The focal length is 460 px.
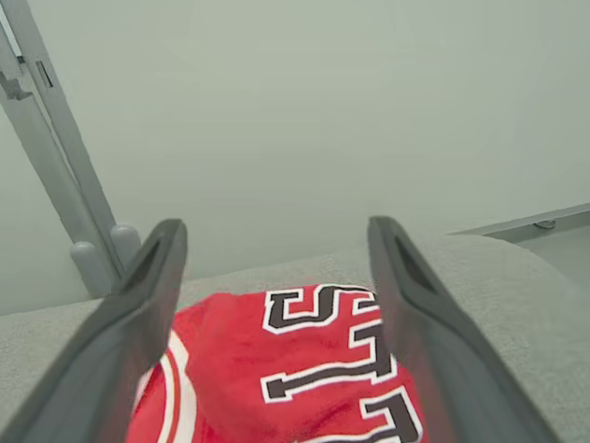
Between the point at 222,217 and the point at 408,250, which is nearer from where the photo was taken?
the point at 408,250

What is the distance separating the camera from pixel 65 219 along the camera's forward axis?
0.633m

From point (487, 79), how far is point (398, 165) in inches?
6.83

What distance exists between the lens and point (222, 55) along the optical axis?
0.552m

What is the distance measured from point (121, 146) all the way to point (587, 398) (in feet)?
1.787

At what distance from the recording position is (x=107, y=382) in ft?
0.221

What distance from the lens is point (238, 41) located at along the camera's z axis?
1.792ft

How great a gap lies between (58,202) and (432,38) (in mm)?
556

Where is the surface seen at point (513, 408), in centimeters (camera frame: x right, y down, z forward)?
(3.0, 2.6, 6.7)

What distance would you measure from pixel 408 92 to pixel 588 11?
0.884 feet

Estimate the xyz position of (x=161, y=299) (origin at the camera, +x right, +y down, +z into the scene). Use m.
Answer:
(-0.025, 0.015, 0.086)

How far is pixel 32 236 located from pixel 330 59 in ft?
1.585

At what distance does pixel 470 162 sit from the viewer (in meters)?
0.747

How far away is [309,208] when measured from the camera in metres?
0.722

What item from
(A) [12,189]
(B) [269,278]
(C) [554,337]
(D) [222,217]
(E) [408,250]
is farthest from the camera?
(D) [222,217]

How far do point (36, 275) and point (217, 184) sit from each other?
304 mm

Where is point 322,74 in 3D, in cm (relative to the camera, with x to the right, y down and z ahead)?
(3.7, -19.4, 59.7)

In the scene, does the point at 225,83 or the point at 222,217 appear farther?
the point at 222,217

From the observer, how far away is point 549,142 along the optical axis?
0.757 metres

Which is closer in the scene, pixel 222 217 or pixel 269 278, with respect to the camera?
pixel 269 278

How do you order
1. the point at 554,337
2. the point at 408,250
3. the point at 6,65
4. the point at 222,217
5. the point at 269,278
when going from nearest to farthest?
the point at 408,250 → the point at 554,337 → the point at 269,278 → the point at 6,65 → the point at 222,217

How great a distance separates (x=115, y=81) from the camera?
1.767ft

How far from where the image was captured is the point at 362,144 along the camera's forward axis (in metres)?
0.677
